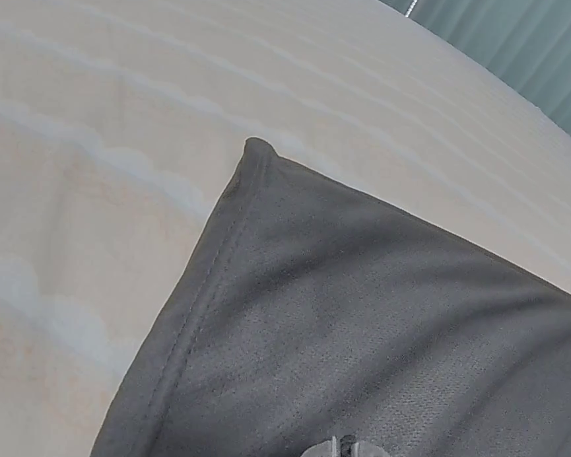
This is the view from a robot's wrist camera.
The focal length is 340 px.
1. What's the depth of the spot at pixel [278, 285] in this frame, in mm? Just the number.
137
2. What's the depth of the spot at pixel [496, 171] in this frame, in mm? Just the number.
337
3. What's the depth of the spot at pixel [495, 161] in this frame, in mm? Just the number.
359
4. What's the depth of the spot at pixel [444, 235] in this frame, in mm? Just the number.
195
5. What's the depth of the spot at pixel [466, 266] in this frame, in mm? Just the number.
182
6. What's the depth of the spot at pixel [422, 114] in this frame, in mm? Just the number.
360
